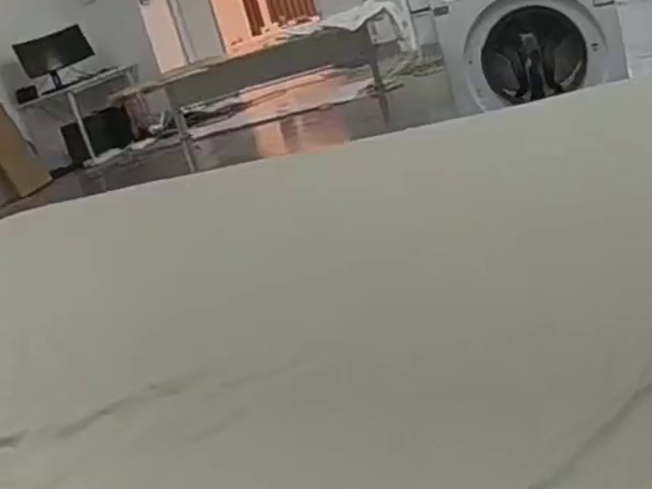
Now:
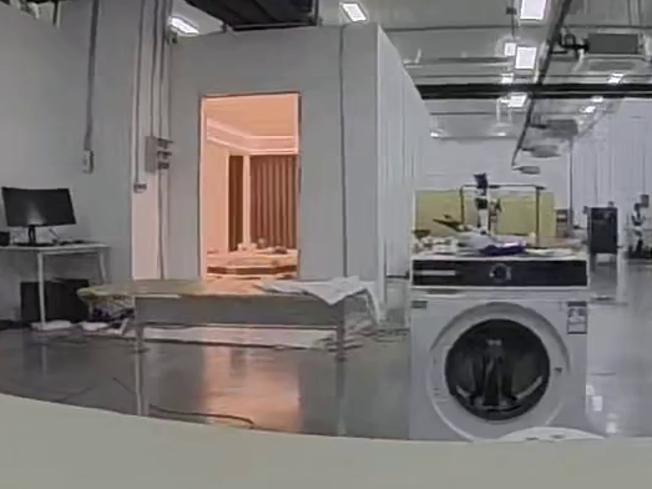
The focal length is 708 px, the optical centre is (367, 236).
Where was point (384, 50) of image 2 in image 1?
out of view
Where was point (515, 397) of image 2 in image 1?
[560, 85]
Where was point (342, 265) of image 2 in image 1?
[361, 3]
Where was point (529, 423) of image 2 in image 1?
[571, 94]
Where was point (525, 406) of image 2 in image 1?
[570, 88]
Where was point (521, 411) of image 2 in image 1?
[566, 92]
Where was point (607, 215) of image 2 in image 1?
out of view
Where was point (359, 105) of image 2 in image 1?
out of view
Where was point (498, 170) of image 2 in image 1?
out of view
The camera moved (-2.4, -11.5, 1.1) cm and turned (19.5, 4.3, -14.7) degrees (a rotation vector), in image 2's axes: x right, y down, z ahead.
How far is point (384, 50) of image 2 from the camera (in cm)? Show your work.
Same point in image 1: out of view, so can't triangulate
Depth by eye ≈ 758.2 cm
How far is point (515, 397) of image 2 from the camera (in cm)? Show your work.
Same point in image 1: (560, 85)
Lens distortion: too large to triangulate
Depth by eye ≈ 241.1 cm
